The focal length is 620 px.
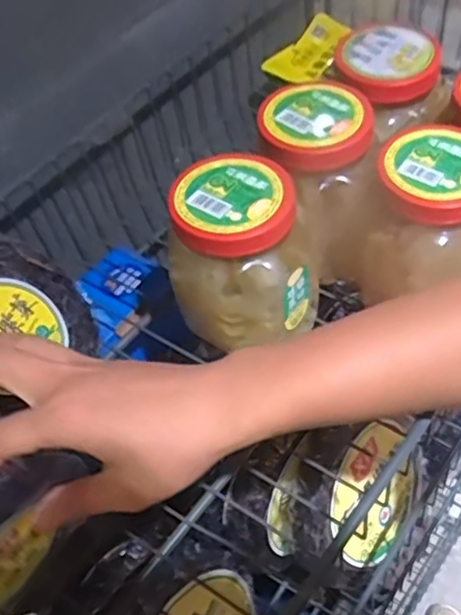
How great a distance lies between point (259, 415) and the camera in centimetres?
33.3

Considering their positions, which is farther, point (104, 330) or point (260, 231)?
point (104, 330)

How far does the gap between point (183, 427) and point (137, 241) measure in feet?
1.506

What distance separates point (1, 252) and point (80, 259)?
0.204 meters

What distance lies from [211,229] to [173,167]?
1.142 ft

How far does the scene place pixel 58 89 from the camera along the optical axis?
23.94 inches

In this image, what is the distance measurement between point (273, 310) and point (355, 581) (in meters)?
0.346

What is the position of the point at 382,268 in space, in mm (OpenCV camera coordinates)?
(122, -28, 498)

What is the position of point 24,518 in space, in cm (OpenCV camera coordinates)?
(-11.8, 12.3, 36.0)

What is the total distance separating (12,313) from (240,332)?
16.8 centimetres

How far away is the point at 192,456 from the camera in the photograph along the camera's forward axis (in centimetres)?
33.3

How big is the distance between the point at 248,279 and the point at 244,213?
0.046 meters

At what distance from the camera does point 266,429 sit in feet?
1.100

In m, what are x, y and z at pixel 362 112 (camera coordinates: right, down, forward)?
(0.103, -0.142, 0.499)

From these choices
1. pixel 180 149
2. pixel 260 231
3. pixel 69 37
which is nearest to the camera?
pixel 260 231

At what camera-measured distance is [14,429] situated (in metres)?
0.346

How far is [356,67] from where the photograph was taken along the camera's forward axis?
0.543 meters

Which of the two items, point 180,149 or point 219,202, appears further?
point 180,149

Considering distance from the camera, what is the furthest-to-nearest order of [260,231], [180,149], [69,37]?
[180,149]
[69,37]
[260,231]

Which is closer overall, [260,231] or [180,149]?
[260,231]

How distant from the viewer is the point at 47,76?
0.599m

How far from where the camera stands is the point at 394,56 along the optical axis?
55.1cm

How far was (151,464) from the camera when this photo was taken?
0.333 meters
